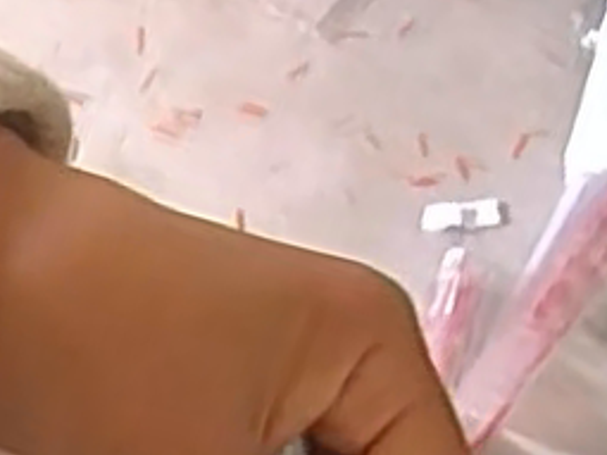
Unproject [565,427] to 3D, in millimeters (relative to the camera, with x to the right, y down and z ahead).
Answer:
(121, 92, 679)

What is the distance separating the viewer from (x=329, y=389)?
10.73 inches

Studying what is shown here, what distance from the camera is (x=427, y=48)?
1176 mm

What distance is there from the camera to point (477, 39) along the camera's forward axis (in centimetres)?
117.3

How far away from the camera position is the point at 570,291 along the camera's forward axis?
0.697 metres

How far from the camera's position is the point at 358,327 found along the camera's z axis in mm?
276

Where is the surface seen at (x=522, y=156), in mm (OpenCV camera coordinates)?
(164, -54, 1108)

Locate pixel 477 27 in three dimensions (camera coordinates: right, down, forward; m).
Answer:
(0.139, -0.159, 1.178)

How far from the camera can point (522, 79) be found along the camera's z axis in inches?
45.40

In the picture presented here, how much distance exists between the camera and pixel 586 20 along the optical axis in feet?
3.796

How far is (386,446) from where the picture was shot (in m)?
0.277

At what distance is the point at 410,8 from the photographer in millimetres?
1192
